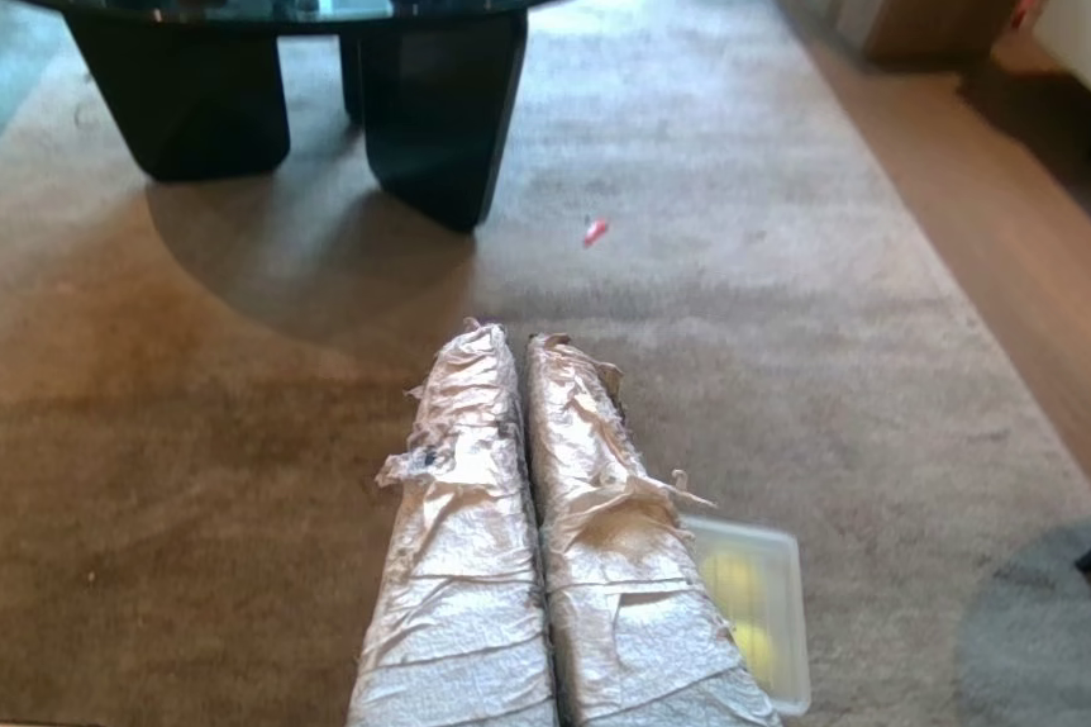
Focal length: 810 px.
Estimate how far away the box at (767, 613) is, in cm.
75.0
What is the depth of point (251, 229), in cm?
125.0
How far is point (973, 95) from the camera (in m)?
1.594
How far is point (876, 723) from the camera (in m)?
0.767
